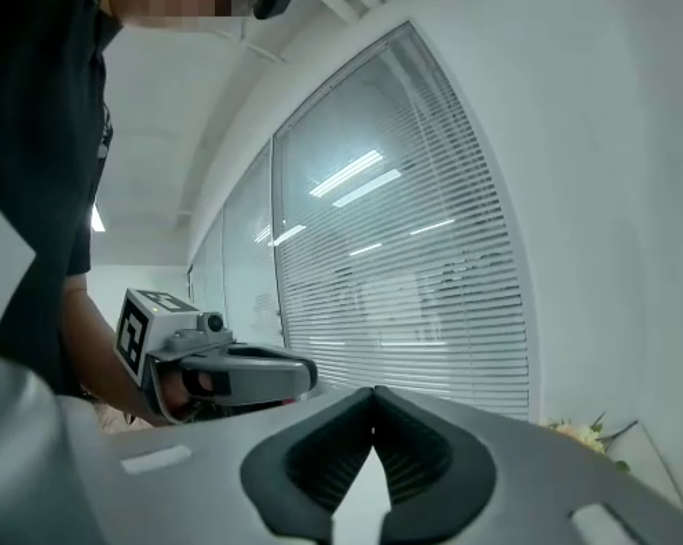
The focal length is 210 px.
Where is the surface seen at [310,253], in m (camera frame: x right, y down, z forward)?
(-0.153, -0.091, 1.025)

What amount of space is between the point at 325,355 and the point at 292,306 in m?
0.339

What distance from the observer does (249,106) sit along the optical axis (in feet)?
6.415

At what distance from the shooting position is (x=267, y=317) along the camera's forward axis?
51.46 inches

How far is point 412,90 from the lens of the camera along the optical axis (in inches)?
26.08

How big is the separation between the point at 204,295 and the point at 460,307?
327.9 centimetres

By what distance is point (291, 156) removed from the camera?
123.5 cm

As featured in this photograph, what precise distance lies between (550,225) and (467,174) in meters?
0.284

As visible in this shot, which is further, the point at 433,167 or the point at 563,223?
the point at 433,167

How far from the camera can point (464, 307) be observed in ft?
1.724

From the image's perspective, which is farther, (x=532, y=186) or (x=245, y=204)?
(x=245, y=204)

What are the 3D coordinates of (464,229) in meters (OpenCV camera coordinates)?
(0.357, -0.132, 0.539)

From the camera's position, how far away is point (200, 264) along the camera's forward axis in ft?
10.037

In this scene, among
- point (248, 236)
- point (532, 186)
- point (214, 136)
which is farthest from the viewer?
point (214, 136)

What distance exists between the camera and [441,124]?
588mm

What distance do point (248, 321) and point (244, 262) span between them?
18.25 inches

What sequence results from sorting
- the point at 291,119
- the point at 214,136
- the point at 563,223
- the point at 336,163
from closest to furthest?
the point at 563,223, the point at 336,163, the point at 291,119, the point at 214,136

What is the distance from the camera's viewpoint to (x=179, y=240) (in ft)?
13.983

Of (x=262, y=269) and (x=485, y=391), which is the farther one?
(x=262, y=269)

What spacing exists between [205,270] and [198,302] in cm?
85.6

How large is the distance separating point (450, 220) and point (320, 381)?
3.003 ft

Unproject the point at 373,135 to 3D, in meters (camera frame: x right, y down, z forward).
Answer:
(0.121, -0.578, 0.784)

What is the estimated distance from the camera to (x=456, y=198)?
55.9 cm
